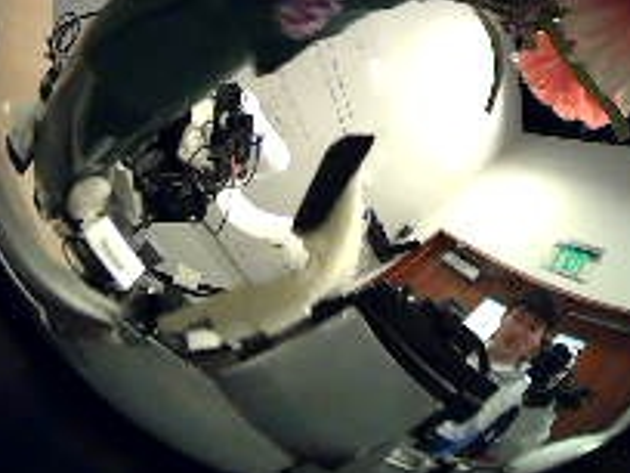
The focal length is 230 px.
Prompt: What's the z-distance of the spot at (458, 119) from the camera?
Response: Roughly 57.8 inches.

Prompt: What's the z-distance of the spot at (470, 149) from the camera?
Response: Roughly 66.4 inches.

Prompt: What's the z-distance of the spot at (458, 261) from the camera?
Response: Roughly 63.0 inches.

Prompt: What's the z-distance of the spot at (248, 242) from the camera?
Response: Roughly 56.6 inches.

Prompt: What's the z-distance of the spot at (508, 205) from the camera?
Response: Roughly 61.8 inches.

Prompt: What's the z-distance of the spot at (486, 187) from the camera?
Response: Roughly 70.4 inches.

